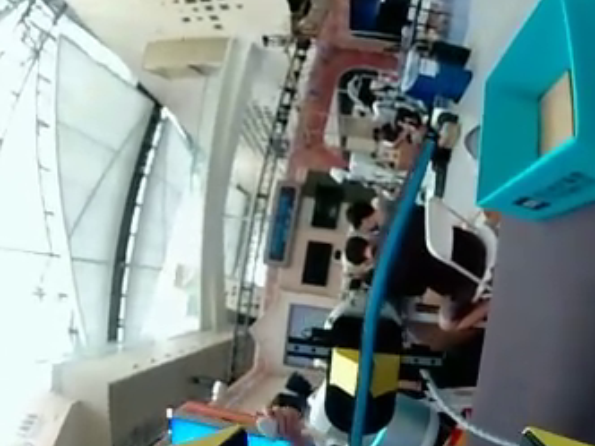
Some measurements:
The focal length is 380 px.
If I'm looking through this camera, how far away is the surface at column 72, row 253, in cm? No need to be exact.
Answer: 620 centimetres
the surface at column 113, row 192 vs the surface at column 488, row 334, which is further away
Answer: the surface at column 113, row 192
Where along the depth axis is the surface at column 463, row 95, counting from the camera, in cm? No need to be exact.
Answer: 433 centimetres
